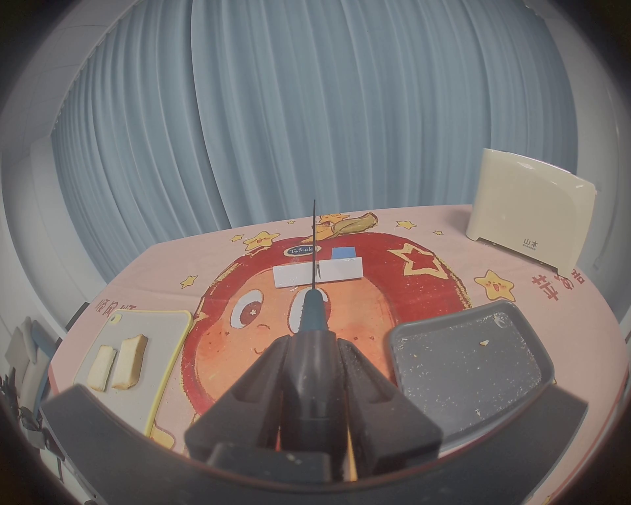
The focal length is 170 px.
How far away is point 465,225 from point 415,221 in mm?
112

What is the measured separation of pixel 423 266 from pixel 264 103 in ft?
3.212

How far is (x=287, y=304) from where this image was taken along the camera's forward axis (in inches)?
7.90

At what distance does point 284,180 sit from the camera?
0.872 metres

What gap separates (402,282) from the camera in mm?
199

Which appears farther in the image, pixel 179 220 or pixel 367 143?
pixel 179 220

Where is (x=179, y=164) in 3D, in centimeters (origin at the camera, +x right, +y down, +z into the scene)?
(-81.1, -52.6, 78.2)

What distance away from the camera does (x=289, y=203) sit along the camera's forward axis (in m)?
0.941

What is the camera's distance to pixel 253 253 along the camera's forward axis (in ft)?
1.050

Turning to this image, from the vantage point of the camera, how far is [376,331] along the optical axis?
0.152 m

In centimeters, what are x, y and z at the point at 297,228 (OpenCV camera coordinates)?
(-4.2, -5.5, 38.4)

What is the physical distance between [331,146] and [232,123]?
0.524 meters

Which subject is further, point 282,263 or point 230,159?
point 230,159

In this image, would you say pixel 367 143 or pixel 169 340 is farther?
pixel 367 143

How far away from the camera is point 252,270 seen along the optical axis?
271mm

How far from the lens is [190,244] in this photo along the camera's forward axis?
1.388ft

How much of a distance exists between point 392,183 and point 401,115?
0.353m
